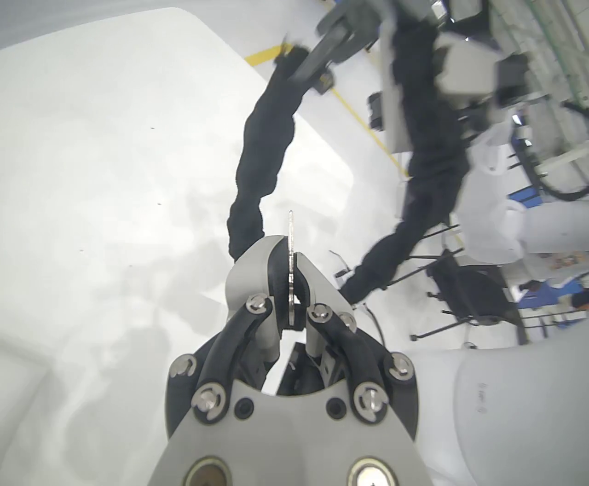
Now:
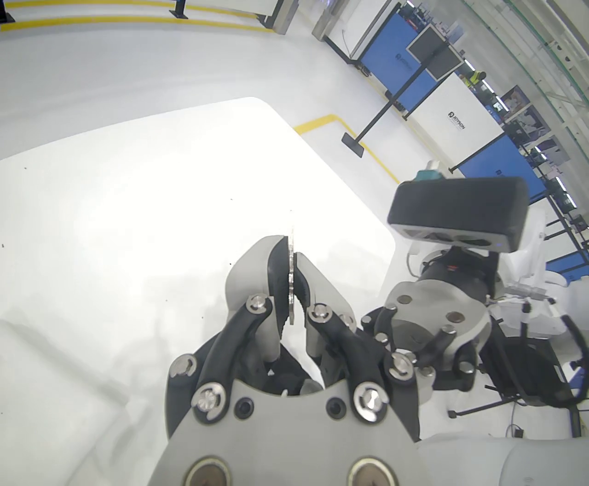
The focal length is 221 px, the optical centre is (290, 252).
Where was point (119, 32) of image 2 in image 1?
out of view
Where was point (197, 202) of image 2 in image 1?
[106, 132]
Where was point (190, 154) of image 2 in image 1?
[92, 73]
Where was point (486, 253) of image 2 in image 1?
hidden
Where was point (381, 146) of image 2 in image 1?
[343, 81]
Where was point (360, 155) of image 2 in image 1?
[320, 92]
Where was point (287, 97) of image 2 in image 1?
[232, 21]
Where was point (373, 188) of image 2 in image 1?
[336, 129]
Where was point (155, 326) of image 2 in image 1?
[71, 278]
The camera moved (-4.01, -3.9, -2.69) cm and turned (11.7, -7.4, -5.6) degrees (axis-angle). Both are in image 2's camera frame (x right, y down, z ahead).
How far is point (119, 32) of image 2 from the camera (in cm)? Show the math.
In image 1: out of view, so can't triangulate
Estimated depth ~ 151.7 cm
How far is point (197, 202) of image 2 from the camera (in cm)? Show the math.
In image 1: (106, 132)
Lens distortion: too large to triangulate
Estimated depth ~ 37.8 cm
